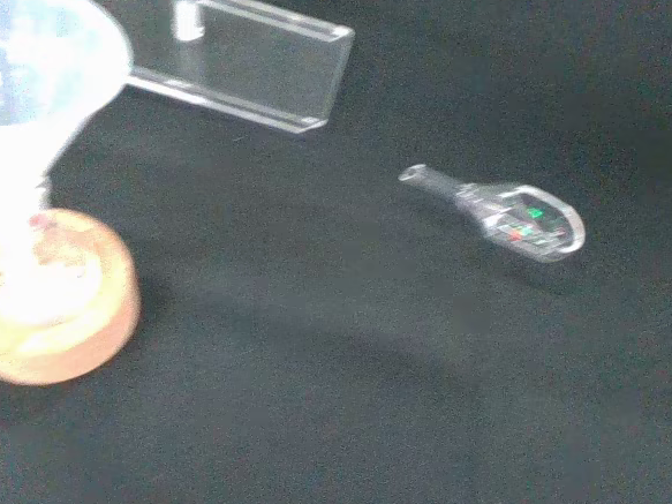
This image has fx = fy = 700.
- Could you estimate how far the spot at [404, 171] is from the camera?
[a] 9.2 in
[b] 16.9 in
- b
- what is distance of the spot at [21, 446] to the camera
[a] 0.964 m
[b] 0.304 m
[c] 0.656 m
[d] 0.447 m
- b
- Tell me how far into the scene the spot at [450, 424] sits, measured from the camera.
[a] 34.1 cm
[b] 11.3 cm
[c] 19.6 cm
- a
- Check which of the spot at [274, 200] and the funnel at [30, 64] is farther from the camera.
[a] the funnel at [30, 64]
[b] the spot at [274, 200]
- b
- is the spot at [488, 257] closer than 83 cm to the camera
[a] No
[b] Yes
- b
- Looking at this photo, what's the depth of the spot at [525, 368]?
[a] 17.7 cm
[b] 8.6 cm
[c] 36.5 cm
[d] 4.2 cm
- c
